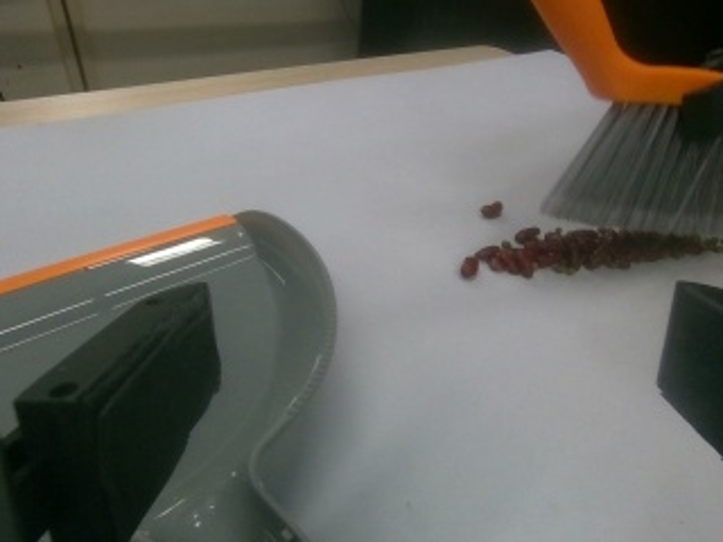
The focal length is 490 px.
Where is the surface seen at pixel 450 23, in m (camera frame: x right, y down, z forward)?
(0.237, -0.652, 1.277)

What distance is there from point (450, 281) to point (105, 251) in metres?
0.164

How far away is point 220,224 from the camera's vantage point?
0.826 feet

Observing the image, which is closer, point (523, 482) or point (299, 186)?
point (523, 482)

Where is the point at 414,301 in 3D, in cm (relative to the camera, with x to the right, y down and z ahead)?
(2.5, 1.4, 23.1)

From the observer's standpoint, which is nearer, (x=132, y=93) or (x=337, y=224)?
(x=337, y=224)

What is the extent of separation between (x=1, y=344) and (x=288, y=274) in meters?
0.110

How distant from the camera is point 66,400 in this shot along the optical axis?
2.30 inches

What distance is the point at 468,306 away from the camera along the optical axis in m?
0.232

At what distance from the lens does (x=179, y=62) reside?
1413 mm

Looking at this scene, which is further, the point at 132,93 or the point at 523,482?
the point at 132,93

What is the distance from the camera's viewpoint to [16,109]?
389mm

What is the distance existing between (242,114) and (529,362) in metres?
0.279

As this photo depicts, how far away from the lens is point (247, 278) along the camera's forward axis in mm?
229

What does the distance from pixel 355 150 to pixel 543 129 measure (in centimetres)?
17.9

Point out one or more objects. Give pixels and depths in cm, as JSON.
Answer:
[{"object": "pan", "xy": [80, 306], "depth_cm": 20.4}]

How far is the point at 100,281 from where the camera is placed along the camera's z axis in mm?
216

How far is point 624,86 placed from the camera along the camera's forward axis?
0.690ft
